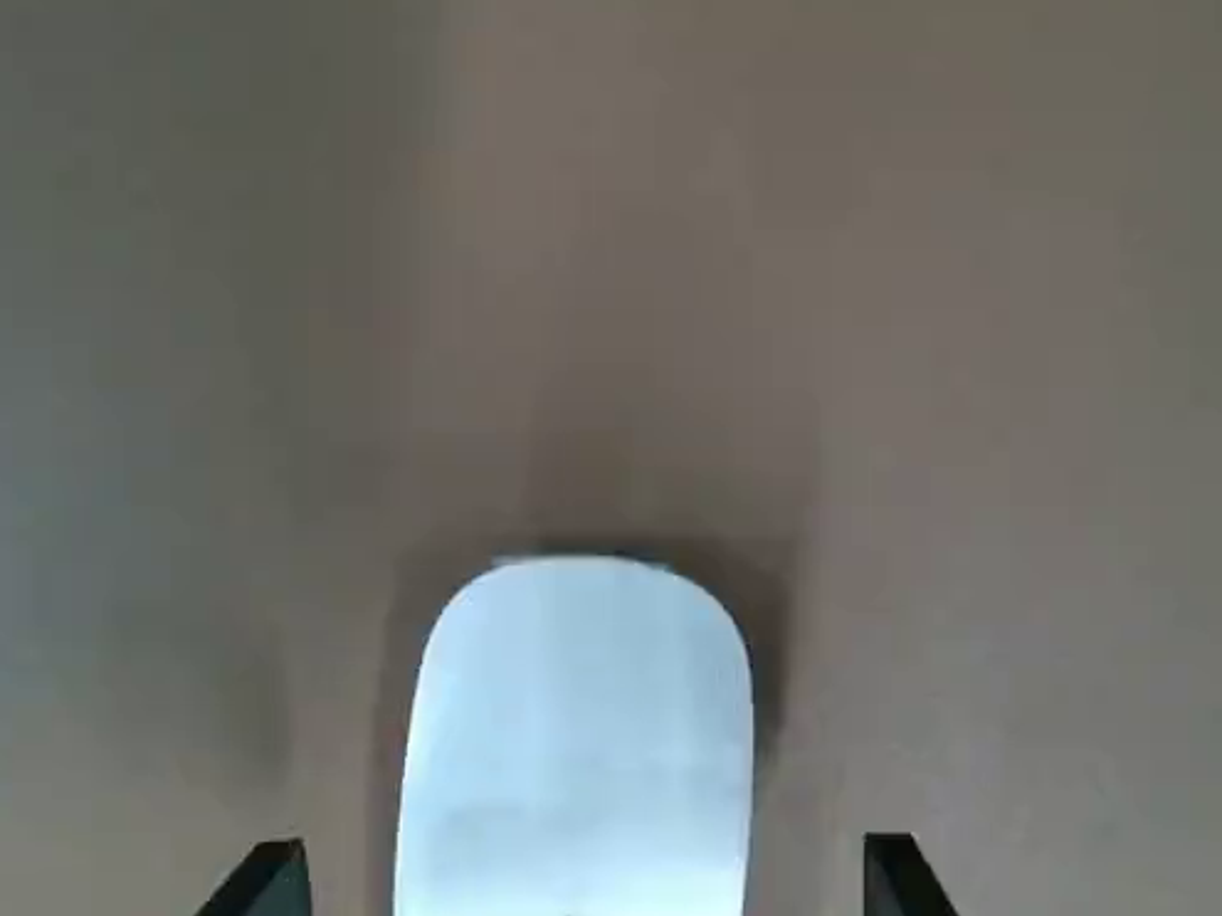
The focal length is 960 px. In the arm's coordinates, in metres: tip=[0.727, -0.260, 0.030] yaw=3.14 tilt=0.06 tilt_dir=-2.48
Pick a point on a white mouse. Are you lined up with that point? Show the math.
White mouse: pixel (571, 877)
Spot straight below the gripper: (595, 843)
Gap right in the picture ≈ -0.004 m
Gap up in the picture ≈ -0.006 m
Picture right, in the arm's axes = (cos(yaw), sin(yaw)) = (cos(3.14), sin(3.14)) = (-1.000, 0.002)
Picture up, in the arm's axes = (-sin(yaw), cos(yaw)) = (-0.002, -1.000)
Move = gap right × picture right + gap up × picture up = -0.004 × (-1.000, 0.002) + (-0.006) × (-0.002, -1.000) = (0.004, 0.006) m
Target = tip + move = (0.727, -0.260) + (0.004, 0.006) = (0.731, -0.254) m
Length of the move = √(0.004² + 0.006²) = 0.007 m
Lined up (within 0.02 m)? 0.007 < 0.02, so yes
